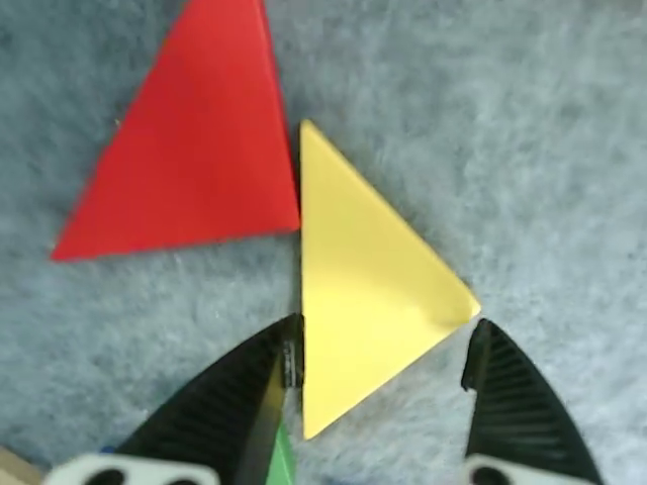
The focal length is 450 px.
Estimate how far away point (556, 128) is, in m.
0.118
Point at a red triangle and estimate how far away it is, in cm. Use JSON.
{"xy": [194, 171], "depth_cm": 11.7}
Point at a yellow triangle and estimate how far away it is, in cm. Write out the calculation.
Location: (382, 298)
Endpoints: (302, 279), (457, 278)
Size in pixels = sqrt((457 - 302)**2 + (279 - 278)**2) = 155 px
Physical size ~ 4.4 cm
Distance from the camera = focal length * physical size / size in pixels = 450 * 4.4 / 155 = 12.8 cm
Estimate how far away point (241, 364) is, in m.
0.102
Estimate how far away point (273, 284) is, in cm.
13.5
